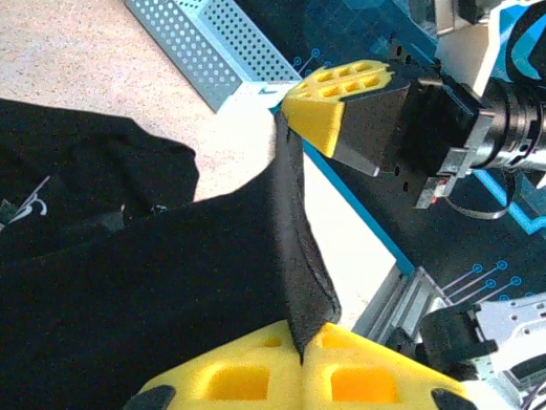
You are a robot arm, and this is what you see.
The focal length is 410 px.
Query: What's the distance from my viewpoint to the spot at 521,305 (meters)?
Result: ~0.438 m
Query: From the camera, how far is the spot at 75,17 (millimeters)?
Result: ~600 mm
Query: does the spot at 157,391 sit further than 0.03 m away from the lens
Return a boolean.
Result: true
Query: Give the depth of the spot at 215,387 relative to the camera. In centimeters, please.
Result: ~7.2 cm
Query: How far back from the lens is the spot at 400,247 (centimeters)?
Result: ~80.6 cm
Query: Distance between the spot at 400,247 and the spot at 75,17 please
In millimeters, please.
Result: ~684 mm
